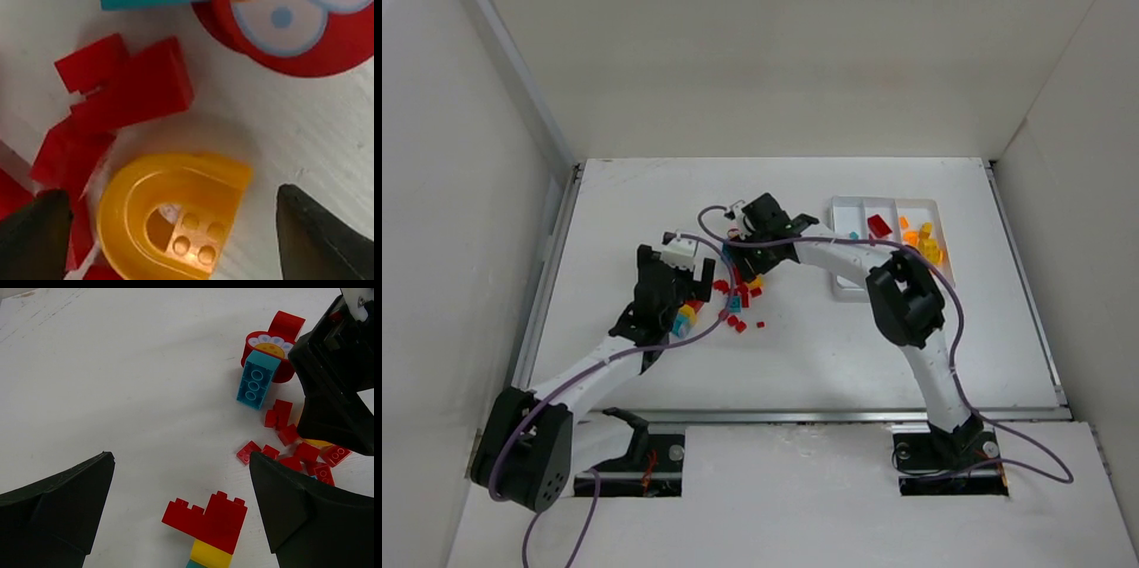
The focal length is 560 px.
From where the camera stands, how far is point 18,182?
0.177 m

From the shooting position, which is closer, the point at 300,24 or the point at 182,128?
the point at 300,24

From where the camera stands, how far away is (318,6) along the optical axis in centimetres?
9.7

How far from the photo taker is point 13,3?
0.161m

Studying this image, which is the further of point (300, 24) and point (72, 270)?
point (72, 270)

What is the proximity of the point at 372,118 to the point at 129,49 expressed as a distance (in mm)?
72

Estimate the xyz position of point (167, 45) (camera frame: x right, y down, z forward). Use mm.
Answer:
(-5, -25, 144)

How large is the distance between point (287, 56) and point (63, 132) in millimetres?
78

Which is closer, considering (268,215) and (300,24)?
(300,24)

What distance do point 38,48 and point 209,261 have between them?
81mm

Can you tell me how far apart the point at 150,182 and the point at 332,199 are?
0.054 m

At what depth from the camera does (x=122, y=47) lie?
0.153m

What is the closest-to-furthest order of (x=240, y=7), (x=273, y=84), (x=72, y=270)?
(x=240, y=7), (x=273, y=84), (x=72, y=270)

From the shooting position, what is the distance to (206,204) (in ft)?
0.521

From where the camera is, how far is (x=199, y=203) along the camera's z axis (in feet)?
0.522

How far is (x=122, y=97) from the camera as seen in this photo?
0.491 feet

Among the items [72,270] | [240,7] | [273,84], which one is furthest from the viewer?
[72,270]

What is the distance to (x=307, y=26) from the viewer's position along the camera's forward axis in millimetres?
98

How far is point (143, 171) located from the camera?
15.8 centimetres

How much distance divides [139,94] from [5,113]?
0.161 ft

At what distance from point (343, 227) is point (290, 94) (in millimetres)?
56

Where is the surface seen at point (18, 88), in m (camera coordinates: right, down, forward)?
(-0.051, -0.016, 0.168)

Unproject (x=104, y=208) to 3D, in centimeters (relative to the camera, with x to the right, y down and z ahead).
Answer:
(-2.4, 2.0, 16.3)
